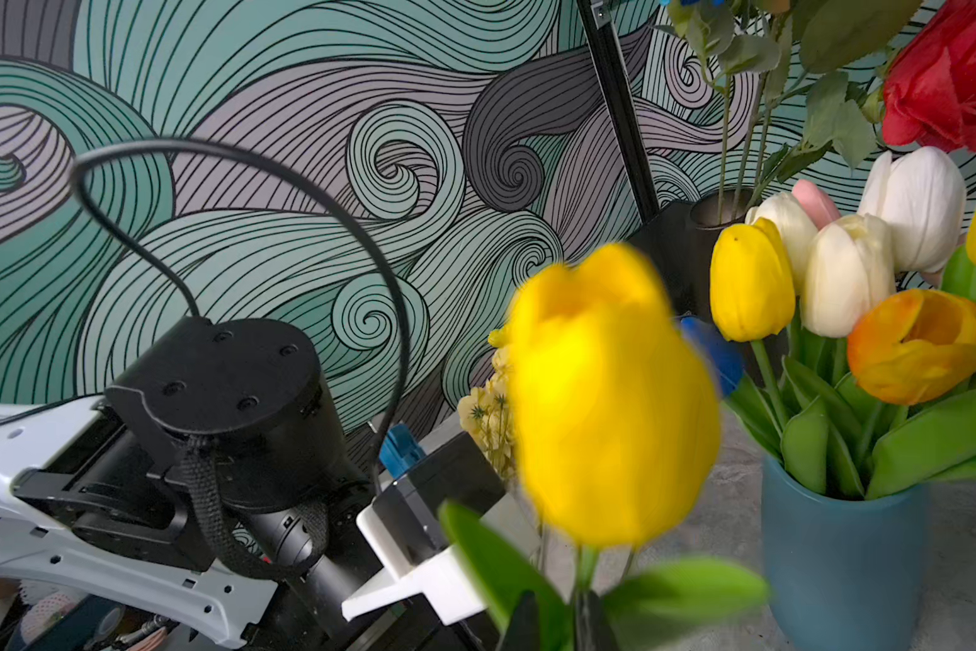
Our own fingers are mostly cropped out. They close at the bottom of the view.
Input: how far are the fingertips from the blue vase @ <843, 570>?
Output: Estimated at 22.0 centimetres.
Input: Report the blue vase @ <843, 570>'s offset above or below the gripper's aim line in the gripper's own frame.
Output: It's 10.8 centimetres down.
